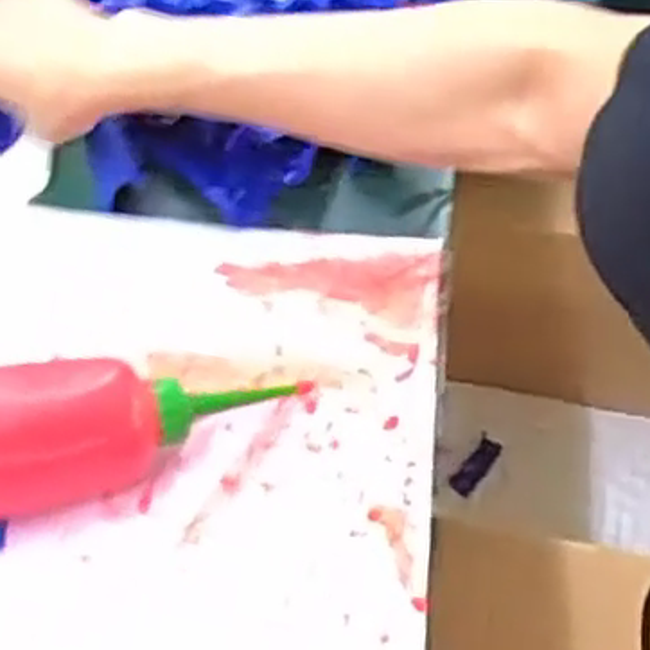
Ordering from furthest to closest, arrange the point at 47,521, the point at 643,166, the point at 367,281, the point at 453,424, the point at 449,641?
the point at 453,424 > the point at 449,641 > the point at 367,281 > the point at 47,521 > the point at 643,166

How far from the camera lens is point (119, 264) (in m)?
0.591

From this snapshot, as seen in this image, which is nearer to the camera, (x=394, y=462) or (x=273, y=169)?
(x=394, y=462)

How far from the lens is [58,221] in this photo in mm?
604

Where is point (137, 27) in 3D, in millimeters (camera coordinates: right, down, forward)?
(-92, -146, 535)

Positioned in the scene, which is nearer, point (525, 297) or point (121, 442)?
point (121, 442)

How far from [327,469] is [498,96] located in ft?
0.600

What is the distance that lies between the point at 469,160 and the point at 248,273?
0.537 ft

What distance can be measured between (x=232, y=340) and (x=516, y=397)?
0.902 m

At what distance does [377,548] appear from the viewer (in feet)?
1.595

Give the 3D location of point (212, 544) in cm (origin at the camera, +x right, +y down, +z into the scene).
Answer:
(-4.8, 9.3, 49.2)

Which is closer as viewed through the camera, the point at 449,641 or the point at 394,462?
the point at 394,462

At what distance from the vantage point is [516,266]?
1.116m

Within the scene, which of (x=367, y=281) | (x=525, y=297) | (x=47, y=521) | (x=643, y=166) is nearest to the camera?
(x=643, y=166)

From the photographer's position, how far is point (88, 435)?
0.474 metres

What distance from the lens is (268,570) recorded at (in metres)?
0.483

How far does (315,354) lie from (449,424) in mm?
830

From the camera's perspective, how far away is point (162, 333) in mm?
558

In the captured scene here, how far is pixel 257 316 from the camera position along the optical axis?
0.558 metres

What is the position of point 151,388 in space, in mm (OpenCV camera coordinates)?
(-75, 27, 487)

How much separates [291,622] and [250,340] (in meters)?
0.140

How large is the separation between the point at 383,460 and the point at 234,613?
93 millimetres

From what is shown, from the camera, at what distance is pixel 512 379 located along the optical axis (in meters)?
1.409
